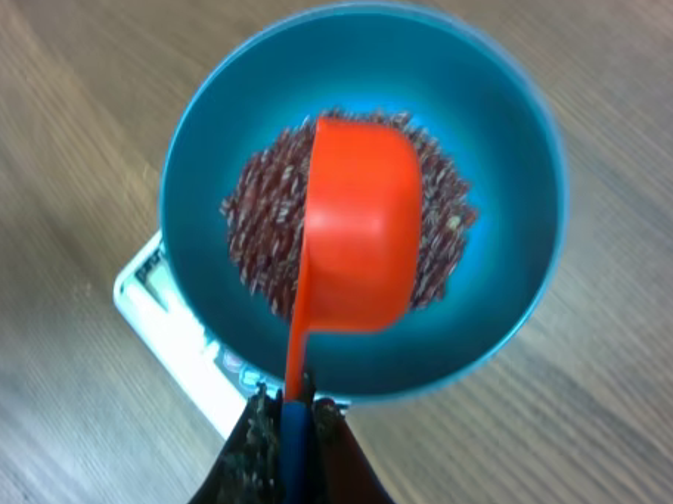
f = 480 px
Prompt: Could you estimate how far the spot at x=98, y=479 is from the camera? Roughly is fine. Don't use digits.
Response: two hundred ninety-nine millimetres

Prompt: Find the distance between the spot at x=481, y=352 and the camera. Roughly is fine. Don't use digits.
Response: one hundred eighty-nine millimetres

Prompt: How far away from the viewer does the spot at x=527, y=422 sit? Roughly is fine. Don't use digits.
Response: two hundred eighty-one millimetres

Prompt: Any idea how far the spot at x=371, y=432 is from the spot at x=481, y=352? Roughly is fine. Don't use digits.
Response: one hundred twenty-six millimetres

